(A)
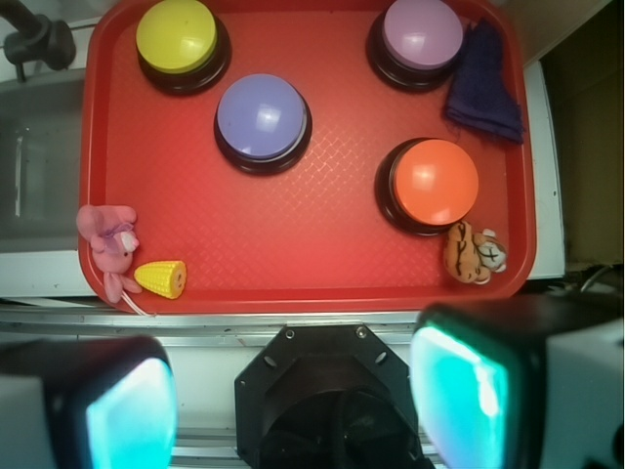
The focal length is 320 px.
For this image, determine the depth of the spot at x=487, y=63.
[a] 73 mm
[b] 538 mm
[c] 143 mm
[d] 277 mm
[d] 277 mm
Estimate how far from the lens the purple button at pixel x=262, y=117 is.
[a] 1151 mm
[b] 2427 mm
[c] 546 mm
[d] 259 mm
[d] 259 mm
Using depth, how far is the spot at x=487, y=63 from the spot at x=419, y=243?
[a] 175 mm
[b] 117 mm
[a] 175 mm
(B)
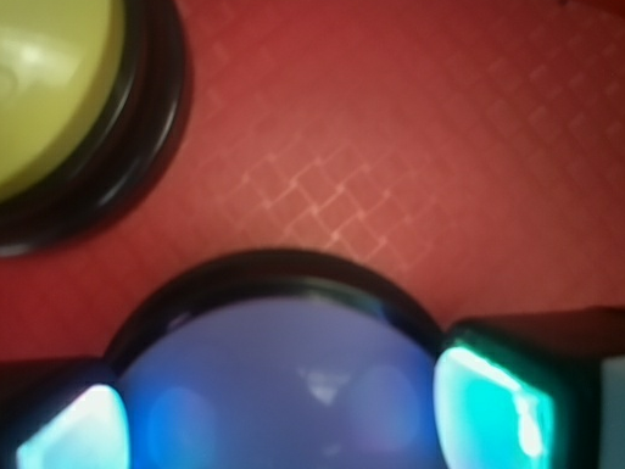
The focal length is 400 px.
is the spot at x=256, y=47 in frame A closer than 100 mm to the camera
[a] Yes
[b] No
[b] No
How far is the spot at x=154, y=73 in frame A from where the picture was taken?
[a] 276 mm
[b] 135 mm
[a] 276 mm
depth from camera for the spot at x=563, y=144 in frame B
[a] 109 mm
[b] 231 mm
[a] 109 mm
